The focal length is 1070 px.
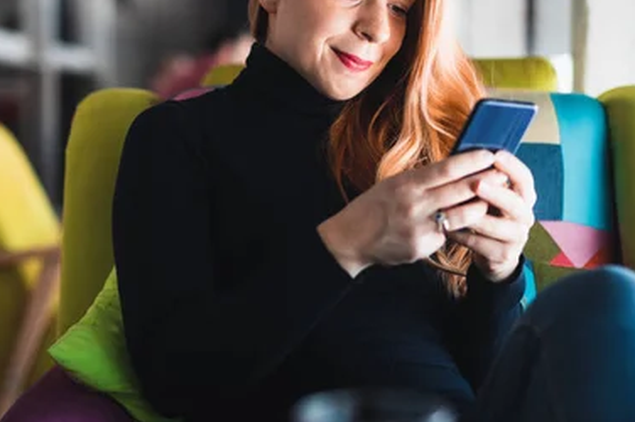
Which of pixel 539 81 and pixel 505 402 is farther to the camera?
pixel 539 81

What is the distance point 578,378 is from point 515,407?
107mm

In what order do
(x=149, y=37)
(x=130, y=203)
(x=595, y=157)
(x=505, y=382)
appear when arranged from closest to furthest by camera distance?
(x=505, y=382), (x=130, y=203), (x=595, y=157), (x=149, y=37)

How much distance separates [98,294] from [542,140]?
2.63 feet

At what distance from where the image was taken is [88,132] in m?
1.86

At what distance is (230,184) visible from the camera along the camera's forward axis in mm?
1506

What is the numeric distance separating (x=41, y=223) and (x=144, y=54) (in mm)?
10996

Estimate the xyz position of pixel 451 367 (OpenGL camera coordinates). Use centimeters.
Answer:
(19, -22, -151)

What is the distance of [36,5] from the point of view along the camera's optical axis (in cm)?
794

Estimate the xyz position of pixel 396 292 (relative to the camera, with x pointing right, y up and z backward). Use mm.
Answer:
(111, -116, -1525)

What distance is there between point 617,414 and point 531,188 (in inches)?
17.8

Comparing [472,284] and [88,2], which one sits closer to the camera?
[472,284]

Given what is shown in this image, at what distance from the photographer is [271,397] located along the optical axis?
55.8 inches

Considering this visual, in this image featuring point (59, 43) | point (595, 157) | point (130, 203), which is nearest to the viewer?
point (130, 203)

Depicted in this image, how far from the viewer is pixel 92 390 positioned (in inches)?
57.8

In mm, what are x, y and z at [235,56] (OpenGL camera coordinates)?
(-394, 743, -5125)

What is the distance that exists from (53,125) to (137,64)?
5.64 meters

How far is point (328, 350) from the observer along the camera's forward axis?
143cm

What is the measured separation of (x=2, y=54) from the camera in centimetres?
712

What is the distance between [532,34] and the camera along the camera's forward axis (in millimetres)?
4908

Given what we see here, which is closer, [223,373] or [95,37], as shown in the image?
[223,373]

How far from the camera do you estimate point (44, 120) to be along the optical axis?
8235mm
